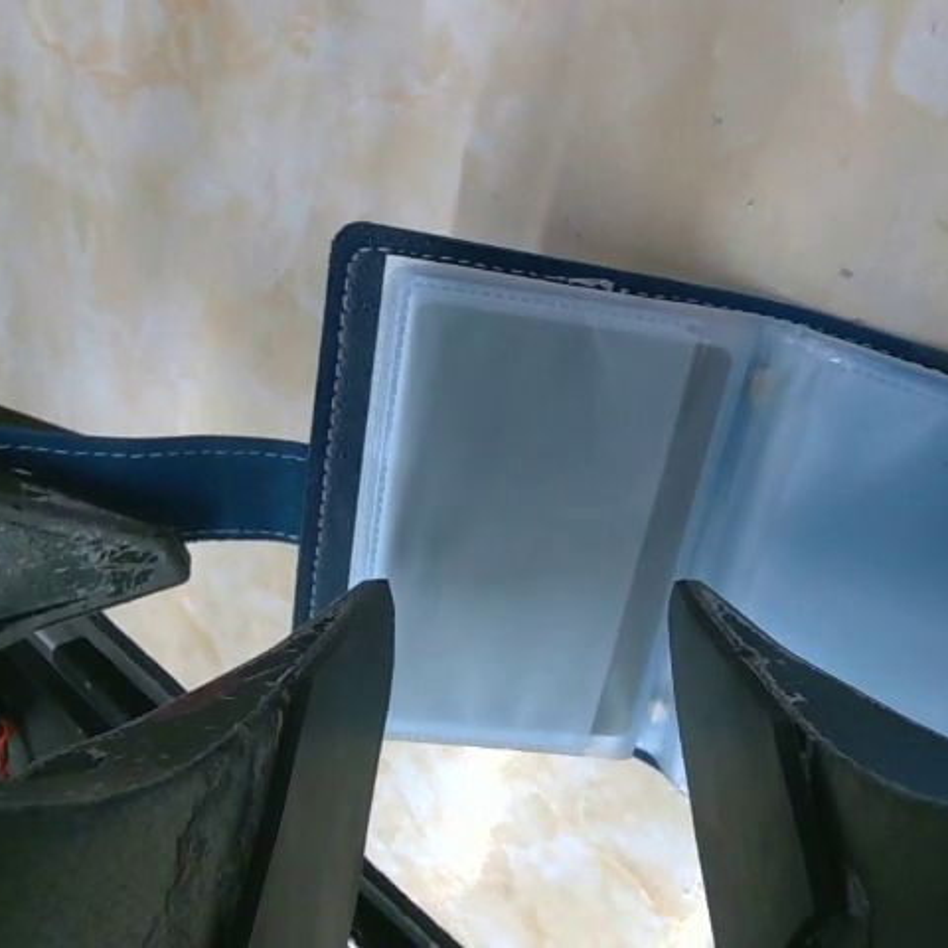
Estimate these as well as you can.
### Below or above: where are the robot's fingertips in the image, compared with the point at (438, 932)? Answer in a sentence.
In the image, the robot's fingertips are above the point at (438, 932).

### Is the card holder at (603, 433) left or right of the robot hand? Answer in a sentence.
I'm going with right.

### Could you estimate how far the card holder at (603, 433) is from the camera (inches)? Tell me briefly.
Maybe 6 in.

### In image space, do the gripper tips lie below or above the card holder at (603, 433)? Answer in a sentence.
The gripper tips appear below the card holder at (603, 433) in the picture.

